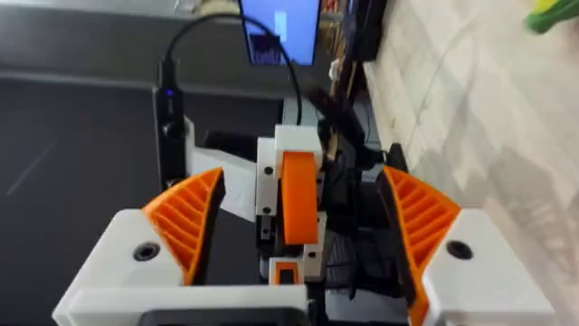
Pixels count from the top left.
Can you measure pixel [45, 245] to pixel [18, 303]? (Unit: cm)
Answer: approximately 41.5 centimetres
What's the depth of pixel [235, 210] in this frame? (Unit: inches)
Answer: approximately 13.5 inches
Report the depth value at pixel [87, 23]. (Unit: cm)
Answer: approximately 334.9 centimetres
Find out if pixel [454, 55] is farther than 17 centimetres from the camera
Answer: yes
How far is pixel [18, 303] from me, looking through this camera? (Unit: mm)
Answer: approximately 2092 millimetres
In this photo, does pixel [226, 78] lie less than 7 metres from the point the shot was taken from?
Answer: yes
